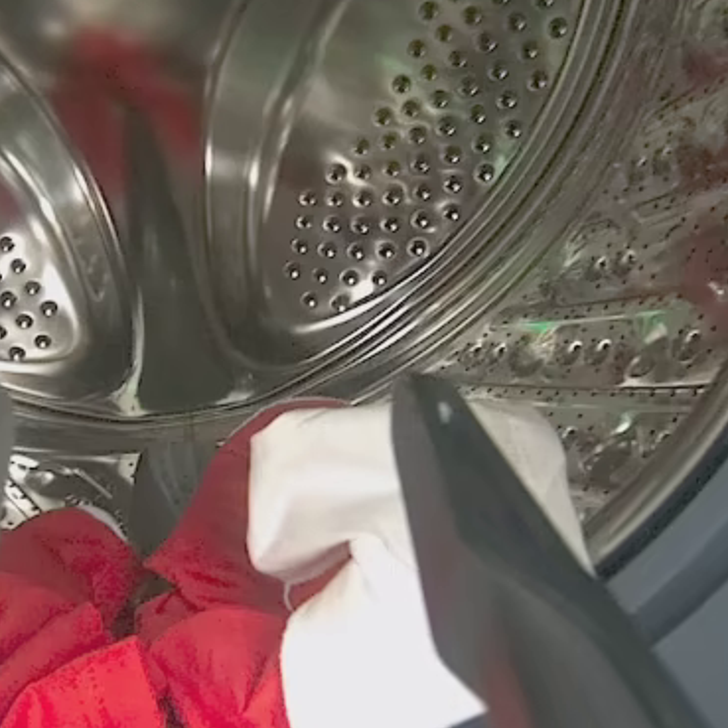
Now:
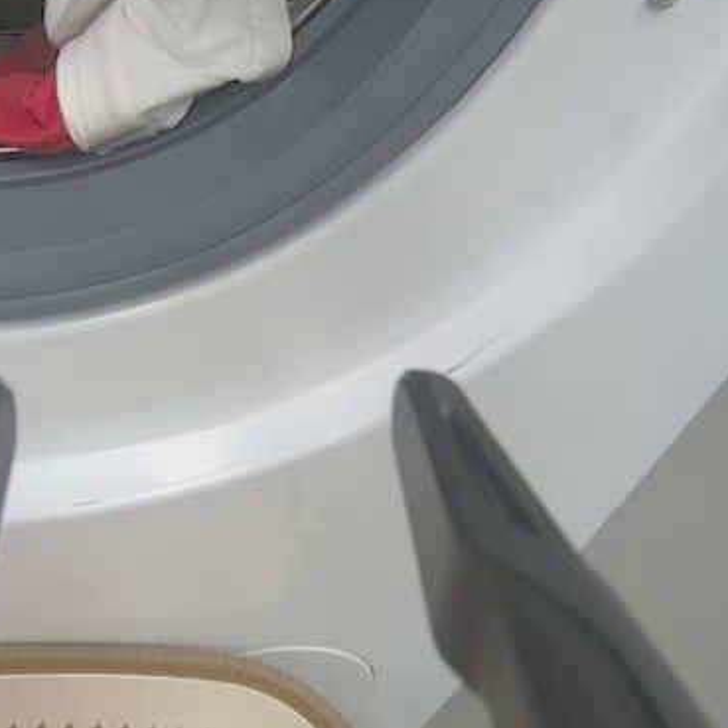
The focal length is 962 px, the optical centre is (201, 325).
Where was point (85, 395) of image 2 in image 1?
out of view
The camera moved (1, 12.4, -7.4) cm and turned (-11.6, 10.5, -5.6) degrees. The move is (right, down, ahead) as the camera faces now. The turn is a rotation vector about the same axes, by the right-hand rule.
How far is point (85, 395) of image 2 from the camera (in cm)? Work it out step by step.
Match in image 1: out of view, so can't triangulate
Depth ≈ 34.2 cm
